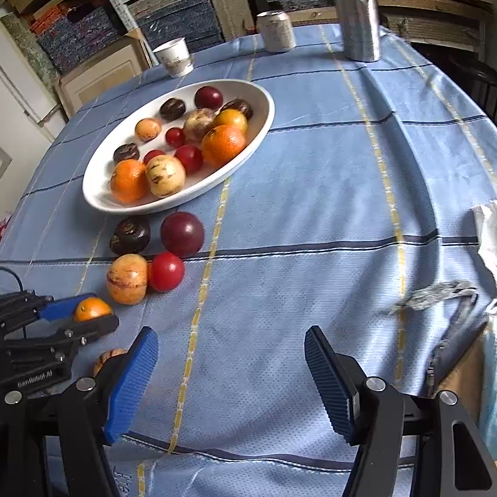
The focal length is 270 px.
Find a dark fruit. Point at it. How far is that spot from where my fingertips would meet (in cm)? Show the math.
Where the fingertips would meet: at (234, 336), depth ≈ 12.9 cm
Dark fruit: at (181, 230), depth ≈ 21.6 cm
Forward = object depth - fingertip depth = 21.6 - 12.9 = 8.7 cm
Right of the fingertips ≈ -4.3 cm
Down from the fingertips ≈ -6.2 cm
Straight-line distance = √(forward² + right² + down²) = √(8.7² + (-4.3)² + (-6.2)²) = 11.5 cm
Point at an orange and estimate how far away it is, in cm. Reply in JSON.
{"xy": [224, 142], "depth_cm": 23.4}
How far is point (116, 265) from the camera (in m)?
0.209
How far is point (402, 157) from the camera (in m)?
0.213
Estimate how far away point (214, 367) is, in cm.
18.5
